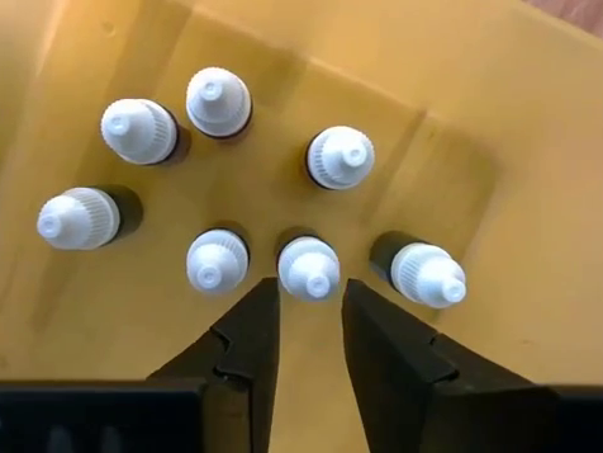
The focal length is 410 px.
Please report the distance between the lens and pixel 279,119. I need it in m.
I'd say 0.145 metres.

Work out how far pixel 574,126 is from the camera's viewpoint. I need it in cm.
It's 15.9 centimetres away.

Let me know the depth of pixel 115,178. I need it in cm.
Maybe 14.2 centimetres.

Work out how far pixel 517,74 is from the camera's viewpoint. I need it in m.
It's roughly 0.154 metres from the lens.

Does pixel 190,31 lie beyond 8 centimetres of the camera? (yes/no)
Yes

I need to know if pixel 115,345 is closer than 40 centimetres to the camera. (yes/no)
Yes

